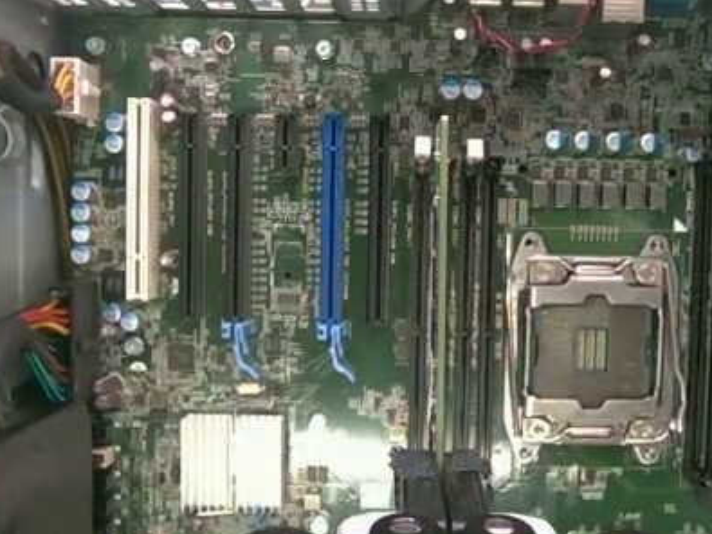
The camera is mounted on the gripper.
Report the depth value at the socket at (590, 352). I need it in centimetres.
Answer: about 30.9 cm
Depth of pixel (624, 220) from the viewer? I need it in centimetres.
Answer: about 30.7 cm
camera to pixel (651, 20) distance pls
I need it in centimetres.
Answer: about 30.1 cm
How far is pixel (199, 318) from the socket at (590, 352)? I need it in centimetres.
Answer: about 17.4 cm
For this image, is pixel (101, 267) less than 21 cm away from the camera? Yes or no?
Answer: no
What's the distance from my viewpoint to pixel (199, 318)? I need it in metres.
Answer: about 0.319 m
